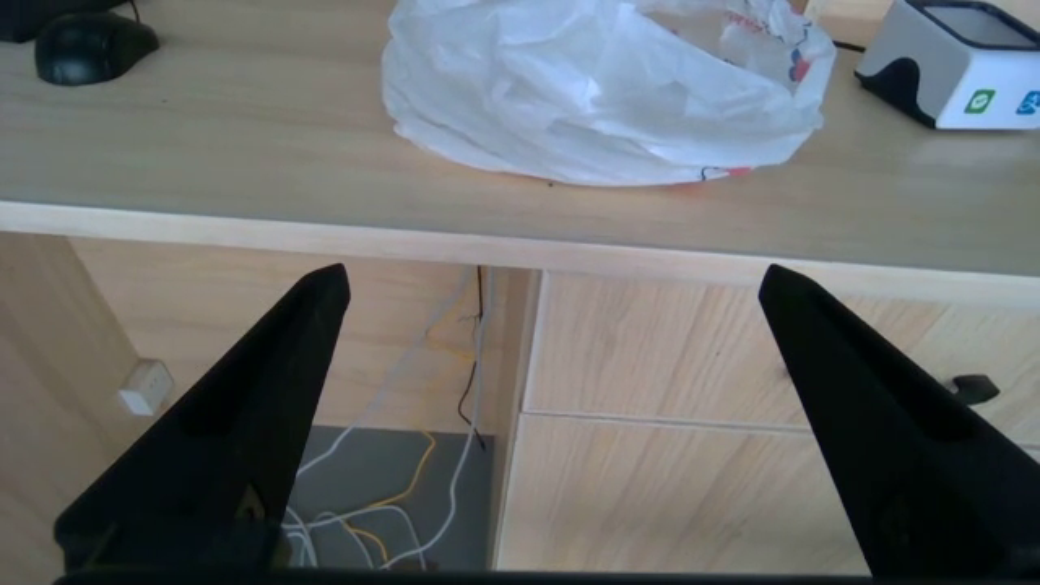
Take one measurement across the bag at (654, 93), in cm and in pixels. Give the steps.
True span: about 26.8 cm
Edge pixels: (382, 93), (824, 93)
Apparent span = 824 - 382 = 442 px
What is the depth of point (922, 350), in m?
0.329
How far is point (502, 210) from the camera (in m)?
0.287
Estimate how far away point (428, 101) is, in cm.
29.1
